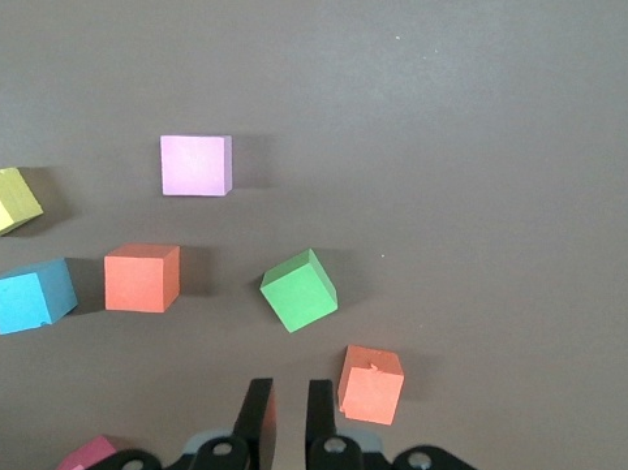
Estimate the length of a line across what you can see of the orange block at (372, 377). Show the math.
True size: about 8.0 cm
Endpoints: (364, 419), (378, 349)
Apparent size = sqrt((378 - 364)^2 + (419 - 349)^2) = 71 px
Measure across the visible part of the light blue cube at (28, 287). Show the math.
True size: about 6.4 cm
Endpoints: (23, 267), (39, 325)
Apparent size = sqrt((39 - 23)^2 + (325 - 267)^2) = 60 px
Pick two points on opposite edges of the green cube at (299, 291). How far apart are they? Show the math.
True size: about 7.2 cm
Endpoints: (283, 262), (314, 319)
Apparent size = sqrt((314 - 283)^2 + (319 - 262)^2) = 65 px
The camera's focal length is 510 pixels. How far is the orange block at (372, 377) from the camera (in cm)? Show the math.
Depth = focal length * true size / apparent size = 510 * 8.0 / 71 = 57.5 cm
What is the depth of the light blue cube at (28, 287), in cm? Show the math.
Depth = focal length * true size / apparent size = 510 * 6.4 / 60 = 54.4 cm
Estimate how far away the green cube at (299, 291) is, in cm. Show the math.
Depth = focal length * true size / apparent size = 510 * 7.2 / 65 = 56.5 cm
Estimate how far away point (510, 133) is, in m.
0.559
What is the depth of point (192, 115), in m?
0.551
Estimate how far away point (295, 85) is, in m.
0.546
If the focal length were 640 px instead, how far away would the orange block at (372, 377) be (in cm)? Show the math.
Depth = focal length * true size / apparent size = 640 * 8.0 / 71 = 72.1 cm
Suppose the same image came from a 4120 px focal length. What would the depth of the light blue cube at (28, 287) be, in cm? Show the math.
Depth = focal length * true size / apparent size = 4120 * 6.4 / 60 = 439.5 cm
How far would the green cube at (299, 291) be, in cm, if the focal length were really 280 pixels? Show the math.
Depth = focal length * true size / apparent size = 280 * 7.2 / 65 = 31.0 cm
